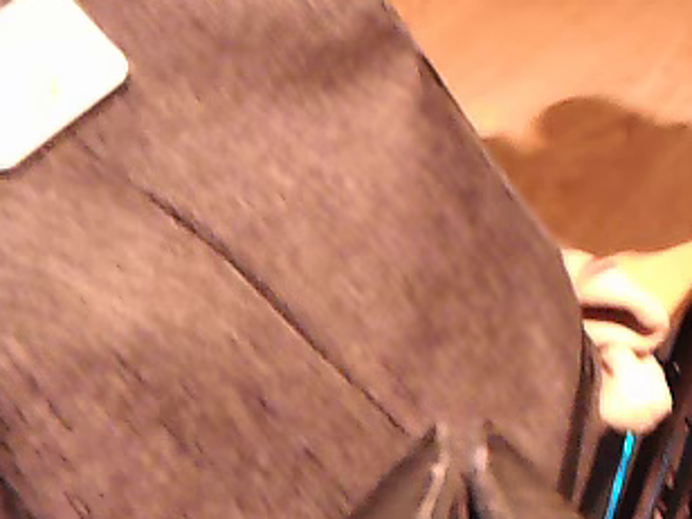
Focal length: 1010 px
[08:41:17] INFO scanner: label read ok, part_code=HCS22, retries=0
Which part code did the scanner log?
The logged part code is HCS22.
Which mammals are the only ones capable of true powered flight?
Bats are the only mammals capable of true powered flight.
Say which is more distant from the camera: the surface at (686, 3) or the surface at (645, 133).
surface at (686, 3)
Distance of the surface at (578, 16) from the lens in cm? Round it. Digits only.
70
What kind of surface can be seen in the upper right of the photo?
A light brown, wood-coloured surface
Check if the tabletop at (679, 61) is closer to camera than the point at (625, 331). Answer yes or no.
No.
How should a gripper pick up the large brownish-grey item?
Pinch it gently but firmly at an edge and lift slowly, since it looks soft.
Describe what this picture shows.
A blurry close-up shows a large brownish-grey fabric-like item with a dark seam or crease, a white flat piece at one corner, a pale rounded object at the right, and gripper tips at the bottom.
